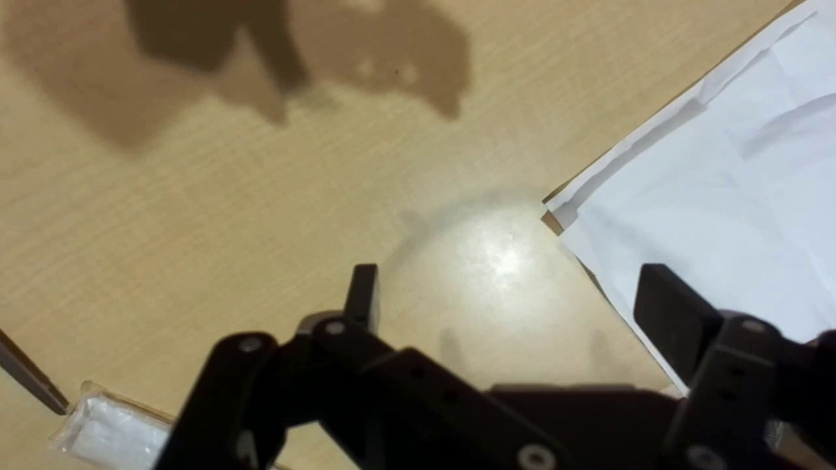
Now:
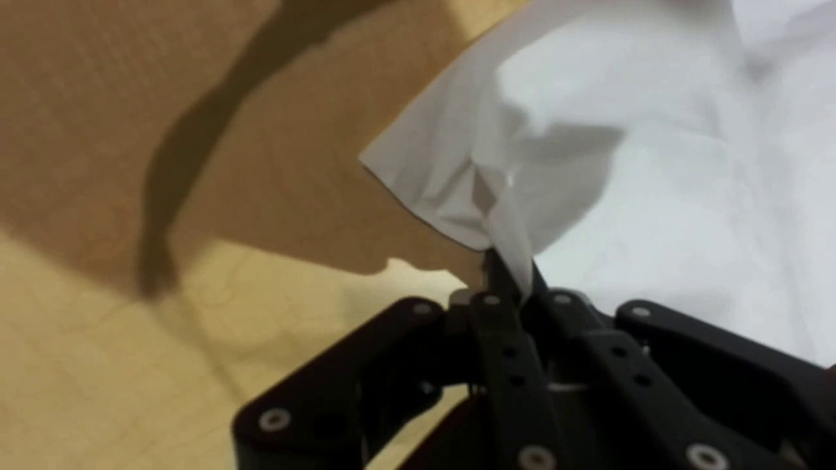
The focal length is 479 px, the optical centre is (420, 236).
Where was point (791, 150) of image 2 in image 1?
[754, 198]
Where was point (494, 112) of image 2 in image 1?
[586, 199]
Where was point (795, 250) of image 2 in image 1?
[773, 253]
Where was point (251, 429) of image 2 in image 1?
on the gripper
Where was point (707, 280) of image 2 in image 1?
[720, 275]
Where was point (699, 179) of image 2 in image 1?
[703, 219]
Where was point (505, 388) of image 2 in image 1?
on the gripper
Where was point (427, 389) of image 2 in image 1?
on the gripper
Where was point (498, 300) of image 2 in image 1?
on the gripper
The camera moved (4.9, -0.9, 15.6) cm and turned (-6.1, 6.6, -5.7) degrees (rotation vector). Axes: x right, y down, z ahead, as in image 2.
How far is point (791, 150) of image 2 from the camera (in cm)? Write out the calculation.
Match in image 1: (754, 198)
Lens distortion: small
With the camera's turn undone = (754, 198) rotated by (6.1, -6.6, 5.7) degrees = (685, 180)
Parallax in x = 685 − 791 = -106 px
Pixels from centre = 685 − 420 = 265 px
Depth = (focal length × move right − pixels from centre × move ahead) / parallax = (479 × 4.9 − 265 × 15.6) / (-106) = (2347.1 − 4134) / (-106) = -1786.9 / (-106) = 16.9 cm
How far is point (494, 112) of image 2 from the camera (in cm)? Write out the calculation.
Match in image 1: (586, 199)
Lens distortion: small
With the camera's turn undone = (586, 199) rotated by (6.1, -6.6, 5.7) degrees = (533, 163)
Parallax in y = 163 − 112 = 51 px
Pixels from centre = 163 − 236 = -73 px
Depth = (focal length × move down − pixels from centre × move ahead) / parallax = (479 × (-0.9) − (-73) × 15.6) / 51 = (-431.1 − (-1138.8)) / 51 = 707.7 / 51 = 13.9 cm
